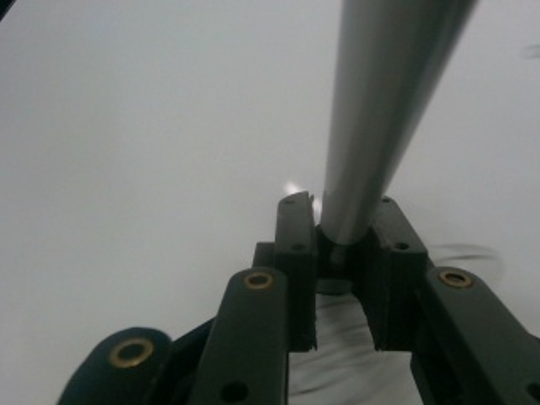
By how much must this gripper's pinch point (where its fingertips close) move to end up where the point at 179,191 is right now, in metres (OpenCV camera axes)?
(-0.064, -0.012, 0.082)

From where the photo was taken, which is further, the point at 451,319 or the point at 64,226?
the point at 64,226

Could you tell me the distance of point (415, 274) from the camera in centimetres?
7.5

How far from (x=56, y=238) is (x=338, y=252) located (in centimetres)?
16.9

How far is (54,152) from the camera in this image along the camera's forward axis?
8.80 inches

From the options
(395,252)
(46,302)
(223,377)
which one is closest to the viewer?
(223,377)

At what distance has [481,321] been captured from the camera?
57 mm

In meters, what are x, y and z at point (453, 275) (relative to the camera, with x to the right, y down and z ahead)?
(0.037, 0.015, 0.071)

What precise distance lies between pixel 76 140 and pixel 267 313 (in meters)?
0.20

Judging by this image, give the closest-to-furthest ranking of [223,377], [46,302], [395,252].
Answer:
[223,377] → [395,252] → [46,302]

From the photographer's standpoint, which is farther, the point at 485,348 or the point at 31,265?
the point at 31,265

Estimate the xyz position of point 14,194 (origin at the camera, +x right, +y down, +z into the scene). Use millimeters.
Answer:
(-145, -4, 221)

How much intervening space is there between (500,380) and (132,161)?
0.20m

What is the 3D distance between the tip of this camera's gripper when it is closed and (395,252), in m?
0.04

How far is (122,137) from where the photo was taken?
0.21 meters

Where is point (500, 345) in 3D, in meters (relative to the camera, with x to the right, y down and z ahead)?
(0.035, 0.021, 0.052)

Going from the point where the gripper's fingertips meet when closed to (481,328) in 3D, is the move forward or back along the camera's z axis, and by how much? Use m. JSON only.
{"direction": "back", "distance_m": 0.055}

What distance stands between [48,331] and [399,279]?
0.18 metres

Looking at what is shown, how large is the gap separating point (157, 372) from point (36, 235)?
186mm

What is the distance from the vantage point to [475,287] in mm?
66

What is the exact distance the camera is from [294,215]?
0.10m

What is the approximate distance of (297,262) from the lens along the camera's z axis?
0.260 ft

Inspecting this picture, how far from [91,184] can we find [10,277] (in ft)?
0.20

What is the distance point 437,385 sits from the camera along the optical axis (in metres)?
0.07

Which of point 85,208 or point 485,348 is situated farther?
point 85,208

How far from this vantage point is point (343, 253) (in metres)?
0.10
